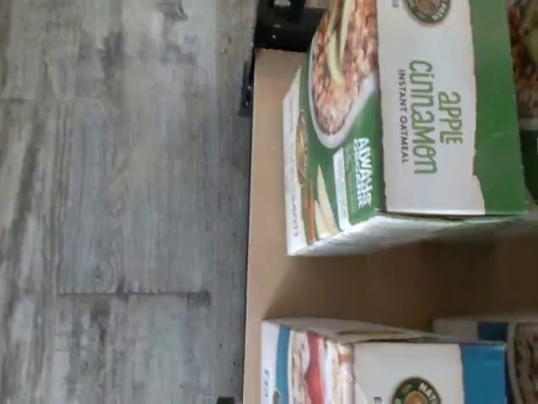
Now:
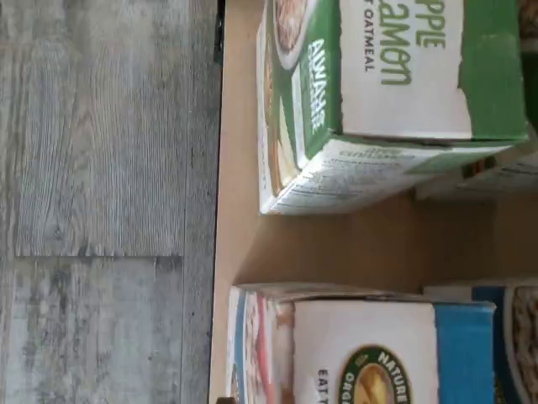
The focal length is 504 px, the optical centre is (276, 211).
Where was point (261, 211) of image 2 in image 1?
[289, 254]
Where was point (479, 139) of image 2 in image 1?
[490, 214]
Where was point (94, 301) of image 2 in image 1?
[130, 334]
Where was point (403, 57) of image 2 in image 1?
[431, 152]
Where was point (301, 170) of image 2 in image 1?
[342, 230]
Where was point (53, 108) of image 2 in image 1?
[94, 158]
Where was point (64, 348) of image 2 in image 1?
[103, 377]
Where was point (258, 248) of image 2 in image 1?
[285, 287]
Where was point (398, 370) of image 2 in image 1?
[434, 396]
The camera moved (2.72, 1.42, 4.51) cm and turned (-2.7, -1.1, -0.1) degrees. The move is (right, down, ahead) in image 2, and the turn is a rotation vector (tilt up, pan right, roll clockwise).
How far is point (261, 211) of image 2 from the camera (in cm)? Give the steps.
Match in image 1: (289, 254)
Lens distortion: small
Without the rotation = (289, 254) rotated by (2.7, 1.1, 0.1) degrees = (299, 230)
Disparity in x = 299 - 261 = 38 px
Pixels from centre = 299 - 276 = 23 px
Depth = (focal length * move right - pixels from centre * move ahead) / disparity = (504 * 2.72 - 23 * 4.51) / 38 = (1370.88 - 103.73) / 38 = 1267.15 / 38 = 33.3 cm
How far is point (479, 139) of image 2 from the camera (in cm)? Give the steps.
Match in image 1: (490, 214)
Lens distortion: small
Without the rotation = (490, 214) rotated by (2.7, 1.1, 0.1) degrees = (502, 191)
Disparity in y = 191 - 139 = 52 px
Pixels from centre = 191 - 211 = -20 px
Depth = (focal length * move down - pixels from centre * move ahead) / disparity = (504 * 1.42 - (-20) * 4.51) / 52 = (715.68 - (-90.2)) / 52 = 805.88 / 52 = 15.5 cm
